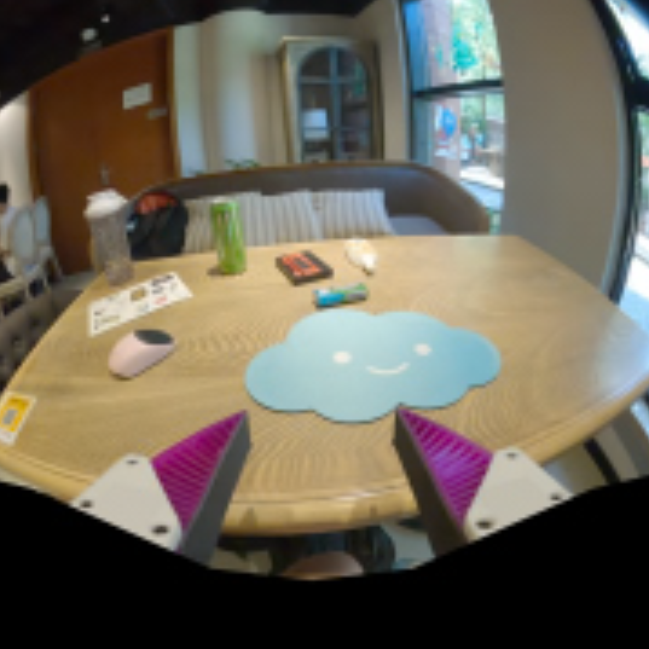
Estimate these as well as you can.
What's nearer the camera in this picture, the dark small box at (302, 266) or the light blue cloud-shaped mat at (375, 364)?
the light blue cloud-shaped mat
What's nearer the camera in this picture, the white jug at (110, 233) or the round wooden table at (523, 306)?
the round wooden table
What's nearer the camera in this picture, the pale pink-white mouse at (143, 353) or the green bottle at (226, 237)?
the pale pink-white mouse
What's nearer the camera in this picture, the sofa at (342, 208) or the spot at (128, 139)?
the sofa at (342, 208)
